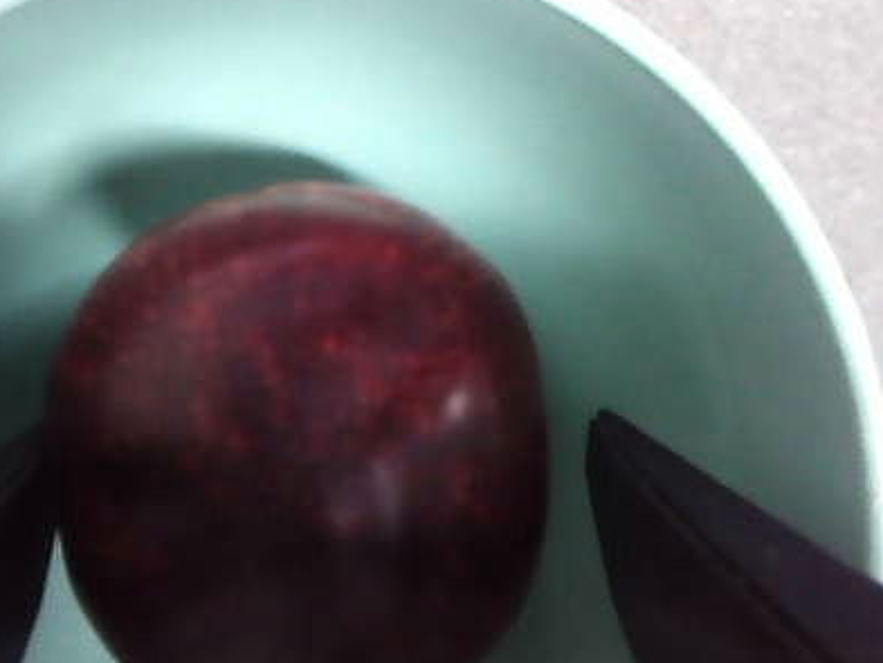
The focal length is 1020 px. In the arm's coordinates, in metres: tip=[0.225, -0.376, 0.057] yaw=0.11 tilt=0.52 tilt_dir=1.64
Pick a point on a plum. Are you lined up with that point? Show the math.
Plum: at (295, 452)
Where the gripper would land: (337, 446)
Offset right in the image ≈ -0.005 m
Offset up in the image ≈ 0.002 m
Image right, in the arm's axes = (cos(yaw), sin(yaw)) = (cos(0.11), sin(0.11)) = (0.994, 0.110)
Image up, in the arm's axes = (-sin(yaw), cos(yaw)) = (-0.110, 0.994)
Move = offset right · image right + offset up · image up = -0.005 · (0.994, 0.110) + 0.002 · (-0.110, 0.994) = (-0.005, 0.001) m
New position = tip + move = (0.225, -0.376) + (-0.005, 0.001) = (0.220, -0.375) m
Length of the move = √((-0.005)² + 0.001²) = 0.005 m
Lined up (within 0.02 m)? 0.005 < 0.02, so yes
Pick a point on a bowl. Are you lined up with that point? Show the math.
Bowl: at (266, 34)
Where the gripper would land: (337, 446)
Offset right in the image ≈ -0.008 m
Offset up in the image ≈ 0.052 m
Image right, in the arm's axes = (cos(yaw), sin(yaw)) = (cos(0.11), sin(0.11)) = (0.994, 0.110)
Image up, in the arm's axes = (-sin(yaw), cos(yaw)) = (-0.110, 0.994)
Move = offset right · image right + offset up · image up = -0.008 · (0.994, 0.110) + 0.052 · (-0.110, 0.994) = (-0.014, 0.051) m
New position = tip + move = (0.225, -0.376) + (-0.014, 0.051) = (0.211, -0.325) m
Length of the move = √((-0.014)² + 0.051²) = 0.053 m
Lined up (within 0.02 m)? 0.053 ≥ 0.02, so no
